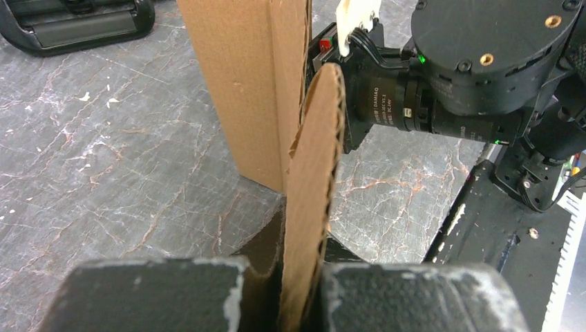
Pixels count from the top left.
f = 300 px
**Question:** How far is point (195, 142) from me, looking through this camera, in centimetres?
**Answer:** approx. 29.2 cm

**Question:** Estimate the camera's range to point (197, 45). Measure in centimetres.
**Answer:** approx. 16.6 cm

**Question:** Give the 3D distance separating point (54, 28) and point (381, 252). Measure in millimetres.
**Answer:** approx. 383 mm

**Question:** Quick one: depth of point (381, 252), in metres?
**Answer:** approx. 0.280 m

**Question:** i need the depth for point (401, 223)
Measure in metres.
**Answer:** approx. 0.298 m

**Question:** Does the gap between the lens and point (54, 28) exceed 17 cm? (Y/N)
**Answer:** Y

